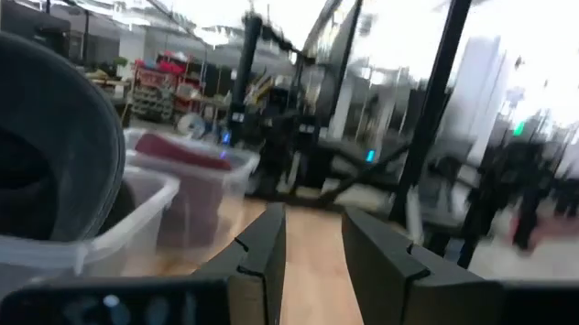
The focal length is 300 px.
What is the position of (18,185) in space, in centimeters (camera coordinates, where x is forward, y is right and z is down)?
(24.9, -22.9, 1.9)

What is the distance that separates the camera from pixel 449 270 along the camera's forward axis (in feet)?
0.204

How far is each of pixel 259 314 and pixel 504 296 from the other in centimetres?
4.0

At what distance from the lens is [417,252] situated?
2.77 inches

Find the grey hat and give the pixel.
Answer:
[59,144]

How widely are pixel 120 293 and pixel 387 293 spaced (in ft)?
0.191

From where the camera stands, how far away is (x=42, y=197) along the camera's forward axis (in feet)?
0.815

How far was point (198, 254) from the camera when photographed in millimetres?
460

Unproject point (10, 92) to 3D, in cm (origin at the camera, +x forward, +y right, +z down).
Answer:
(23.6, -22.2, -5.6)

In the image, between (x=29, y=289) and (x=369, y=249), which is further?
(x=369, y=249)

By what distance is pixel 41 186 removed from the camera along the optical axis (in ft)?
0.822

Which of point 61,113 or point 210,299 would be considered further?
point 61,113

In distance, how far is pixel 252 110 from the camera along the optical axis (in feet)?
2.046

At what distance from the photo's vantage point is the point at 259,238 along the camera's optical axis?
76 mm

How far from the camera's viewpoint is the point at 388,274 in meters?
0.069

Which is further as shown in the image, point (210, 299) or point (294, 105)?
point (294, 105)

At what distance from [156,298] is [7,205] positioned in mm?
301

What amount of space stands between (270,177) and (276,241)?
71.0cm
